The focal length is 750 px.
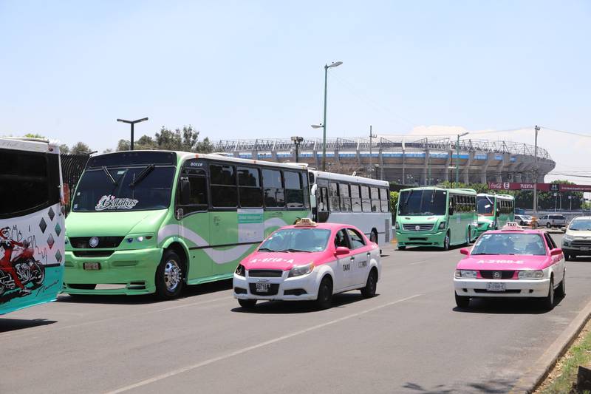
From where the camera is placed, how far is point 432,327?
1147 centimetres

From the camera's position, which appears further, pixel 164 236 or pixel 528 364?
pixel 164 236

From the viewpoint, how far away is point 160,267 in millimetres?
15477

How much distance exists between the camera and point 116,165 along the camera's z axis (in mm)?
16594

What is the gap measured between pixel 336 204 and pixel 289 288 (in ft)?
44.3

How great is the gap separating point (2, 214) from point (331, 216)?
15.7m

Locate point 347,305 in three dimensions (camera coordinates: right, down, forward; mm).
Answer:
(1003, 2091, 14352)

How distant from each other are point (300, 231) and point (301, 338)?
14.5ft

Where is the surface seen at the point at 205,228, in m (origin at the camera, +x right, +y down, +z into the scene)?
(-2.07, 0.72, 17.20)

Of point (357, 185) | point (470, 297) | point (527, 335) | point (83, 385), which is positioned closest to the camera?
point (83, 385)

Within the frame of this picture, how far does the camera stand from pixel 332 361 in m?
8.64

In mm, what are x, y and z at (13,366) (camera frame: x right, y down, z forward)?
(-3232, 1940, 8547)

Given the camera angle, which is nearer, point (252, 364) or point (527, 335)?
point (252, 364)

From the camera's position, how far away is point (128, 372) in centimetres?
808

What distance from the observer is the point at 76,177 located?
26375 mm

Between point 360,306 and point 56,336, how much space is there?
5.76m

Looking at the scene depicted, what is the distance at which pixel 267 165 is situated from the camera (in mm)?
20422

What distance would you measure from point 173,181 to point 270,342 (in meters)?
6.94

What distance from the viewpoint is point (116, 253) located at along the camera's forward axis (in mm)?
15047

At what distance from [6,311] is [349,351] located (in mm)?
5459

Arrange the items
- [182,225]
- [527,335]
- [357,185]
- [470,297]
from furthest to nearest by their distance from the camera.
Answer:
[357,185] > [182,225] > [470,297] > [527,335]

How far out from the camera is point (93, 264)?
49.7ft
